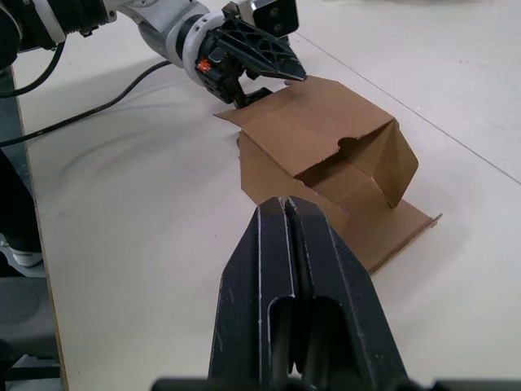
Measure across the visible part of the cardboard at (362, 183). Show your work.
Real size ≈ 18.1 cm
Opposite edges: (242, 109), (431, 225)
Apparent size = √((431 − 242)² + (225 − 109)²) = 222 px
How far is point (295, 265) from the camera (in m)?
0.07
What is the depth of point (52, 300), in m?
0.23
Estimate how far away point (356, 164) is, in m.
0.30
